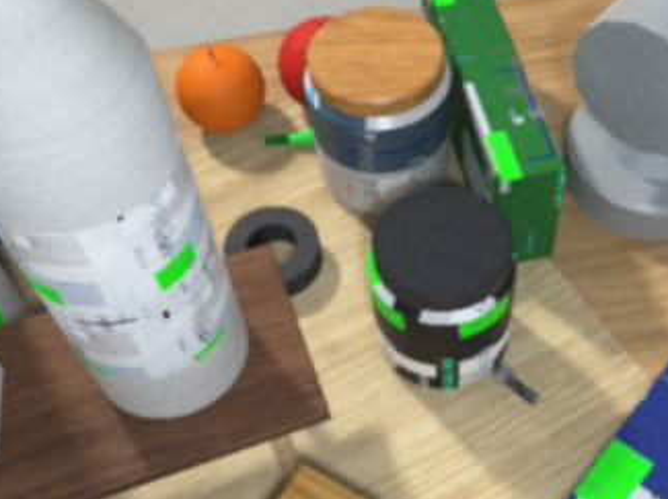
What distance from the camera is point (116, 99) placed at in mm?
322

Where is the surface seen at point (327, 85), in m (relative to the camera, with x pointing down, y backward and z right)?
(-0.095, -0.565, -0.003)

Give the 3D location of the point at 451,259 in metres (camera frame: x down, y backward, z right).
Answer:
(0.005, -0.493, 0.061)

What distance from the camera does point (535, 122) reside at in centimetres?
55.8

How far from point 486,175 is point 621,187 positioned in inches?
3.62

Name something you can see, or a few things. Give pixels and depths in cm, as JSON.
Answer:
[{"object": "jar", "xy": [379, 105], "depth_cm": 55.7}]

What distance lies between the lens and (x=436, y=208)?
1.684 feet

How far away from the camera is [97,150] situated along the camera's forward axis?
0.324 m

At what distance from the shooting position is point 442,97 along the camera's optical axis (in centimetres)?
57.8

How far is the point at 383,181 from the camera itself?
60.7cm

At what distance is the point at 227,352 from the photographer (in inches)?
18.03

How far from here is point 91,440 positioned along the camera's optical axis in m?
0.467
